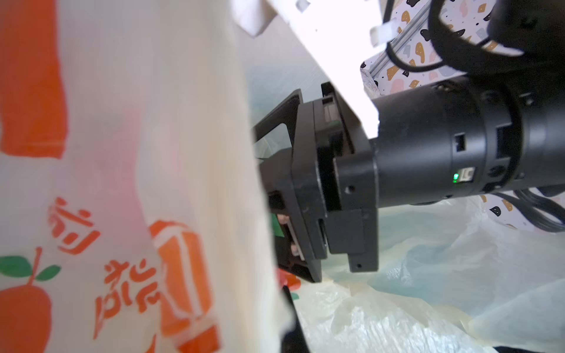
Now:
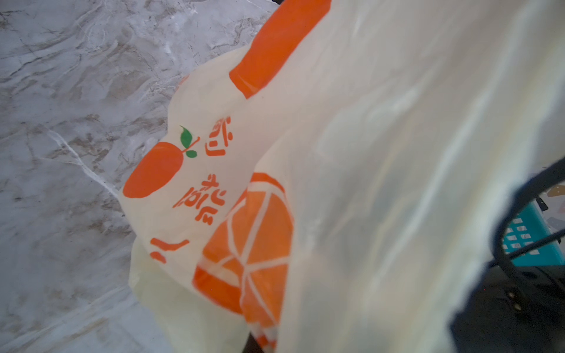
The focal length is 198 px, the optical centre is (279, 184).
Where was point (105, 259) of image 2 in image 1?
out of view
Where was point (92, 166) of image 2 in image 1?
out of view
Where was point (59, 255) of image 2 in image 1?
out of view
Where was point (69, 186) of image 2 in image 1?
out of view
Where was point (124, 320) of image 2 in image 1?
out of view
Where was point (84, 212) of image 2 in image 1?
out of view
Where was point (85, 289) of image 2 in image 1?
out of view
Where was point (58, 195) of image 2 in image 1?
out of view
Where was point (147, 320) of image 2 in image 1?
out of view
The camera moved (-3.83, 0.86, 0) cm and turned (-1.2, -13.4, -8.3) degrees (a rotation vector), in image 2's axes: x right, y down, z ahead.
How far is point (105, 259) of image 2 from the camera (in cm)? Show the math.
Same point in image 1: out of view, so can't triangulate
Depth ≈ 19.7 cm
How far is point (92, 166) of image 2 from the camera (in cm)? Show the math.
Same point in image 1: out of view, so can't triangulate
Depth ≈ 22.0 cm
